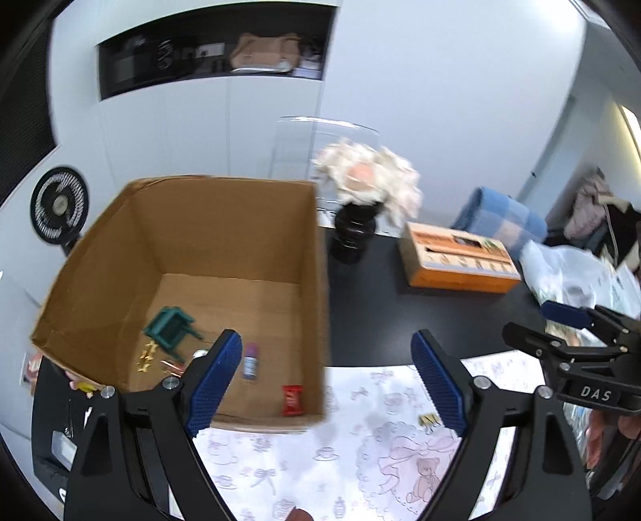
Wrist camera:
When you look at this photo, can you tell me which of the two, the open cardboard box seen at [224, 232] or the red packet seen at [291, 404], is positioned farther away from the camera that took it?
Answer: The open cardboard box is further.
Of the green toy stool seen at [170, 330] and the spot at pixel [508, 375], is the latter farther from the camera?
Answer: yes
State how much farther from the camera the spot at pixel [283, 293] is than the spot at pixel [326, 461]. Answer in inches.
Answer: Roughly 6.2 inches farther from the camera.
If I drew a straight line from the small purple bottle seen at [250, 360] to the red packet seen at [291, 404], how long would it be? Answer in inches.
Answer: 3.3 inches or so.
